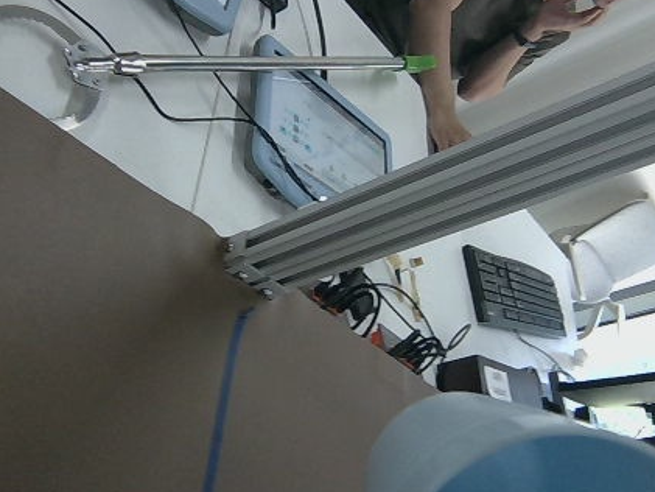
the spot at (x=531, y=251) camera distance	163 cm
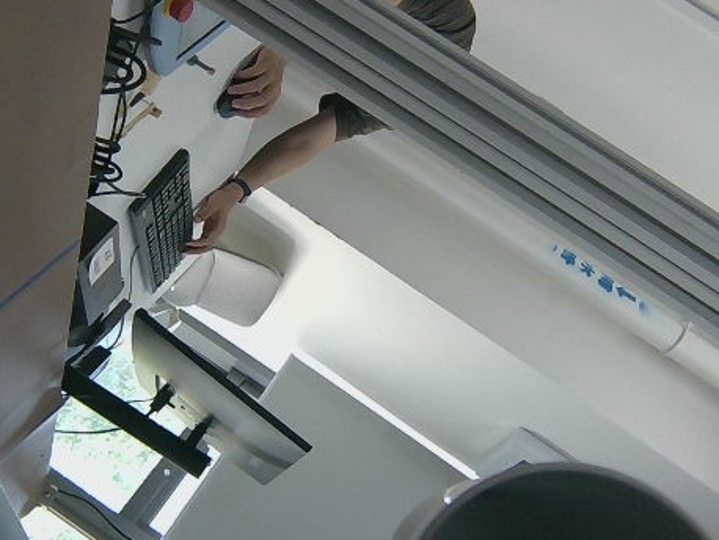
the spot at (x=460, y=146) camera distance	47 cm
